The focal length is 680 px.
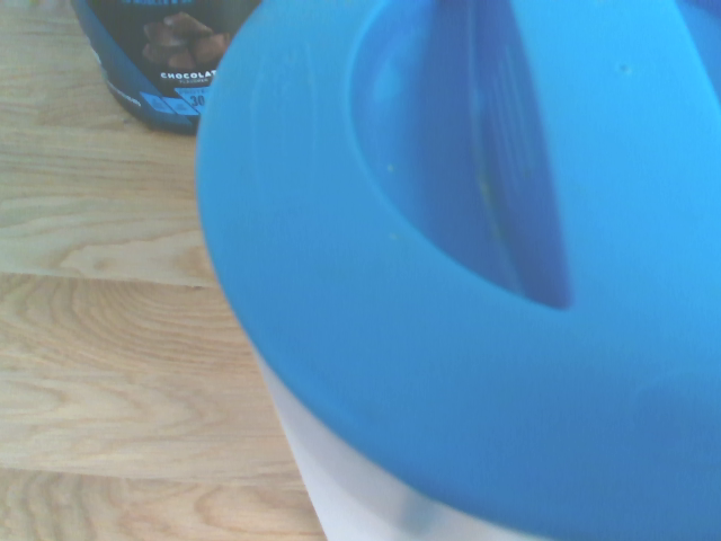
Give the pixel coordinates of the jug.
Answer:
(338, 497)

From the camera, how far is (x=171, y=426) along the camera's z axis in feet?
1.033

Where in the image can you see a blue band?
[119,68]

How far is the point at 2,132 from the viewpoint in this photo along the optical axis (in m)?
0.401

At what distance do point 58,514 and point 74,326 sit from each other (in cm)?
8.9

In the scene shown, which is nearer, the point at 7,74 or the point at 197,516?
the point at 197,516

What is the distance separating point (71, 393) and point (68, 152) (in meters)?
0.148

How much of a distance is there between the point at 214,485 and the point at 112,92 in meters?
0.231

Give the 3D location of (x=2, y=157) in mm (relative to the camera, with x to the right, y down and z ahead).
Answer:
(-204, -61, 392)

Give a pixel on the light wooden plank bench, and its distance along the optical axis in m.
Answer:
(113, 338), 0.336 m

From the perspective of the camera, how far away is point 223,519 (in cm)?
29.6

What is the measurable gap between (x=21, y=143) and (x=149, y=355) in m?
0.161

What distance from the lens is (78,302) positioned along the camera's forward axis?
346 mm

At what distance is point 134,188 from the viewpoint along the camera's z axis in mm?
383

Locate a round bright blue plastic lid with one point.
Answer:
(373,338)

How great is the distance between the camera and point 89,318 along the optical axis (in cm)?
34.2

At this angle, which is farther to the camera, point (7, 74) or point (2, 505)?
point (7, 74)

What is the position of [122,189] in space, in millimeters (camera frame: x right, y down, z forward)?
(-133, -41, 382)

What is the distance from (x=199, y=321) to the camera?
1.111 ft

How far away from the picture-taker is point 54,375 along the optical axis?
327 millimetres
